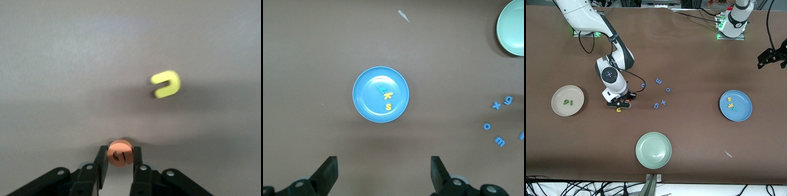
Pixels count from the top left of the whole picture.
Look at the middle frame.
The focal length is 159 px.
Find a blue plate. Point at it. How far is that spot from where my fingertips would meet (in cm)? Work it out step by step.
Where the fingertips would meet: pixel (384, 159), depth ≈ 16.4 cm
Blue plate: pixel (365, 110), depth ≈ 56.7 cm
Ahead = object depth − fingertip depth = 56.7 − 16.4 = 40.3 cm
Right of the fingertips ≈ -9.6 cm
Down from the fingertips ≈ -2.4 cm
Distance = √(ahead² + right² + down²) = √(40.3² + (-9.6)² + (-2.4)²) = 41.5 cm
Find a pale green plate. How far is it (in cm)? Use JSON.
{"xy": [513, 25], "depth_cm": 56.3}
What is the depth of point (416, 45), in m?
0.564
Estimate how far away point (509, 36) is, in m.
0.568
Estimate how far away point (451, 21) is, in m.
0.558
